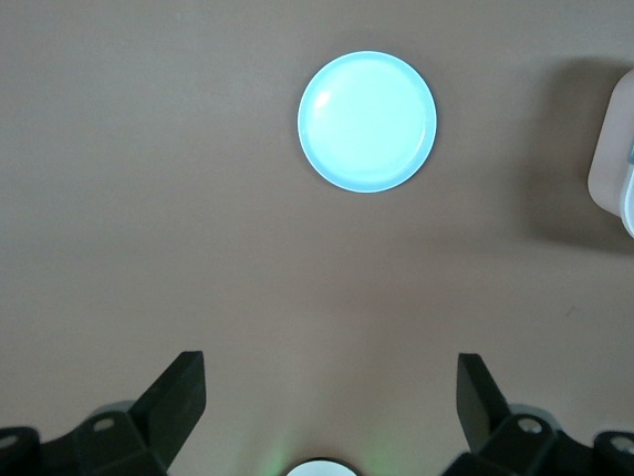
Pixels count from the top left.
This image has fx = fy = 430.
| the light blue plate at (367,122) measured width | 7 in |
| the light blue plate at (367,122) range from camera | 23 in |
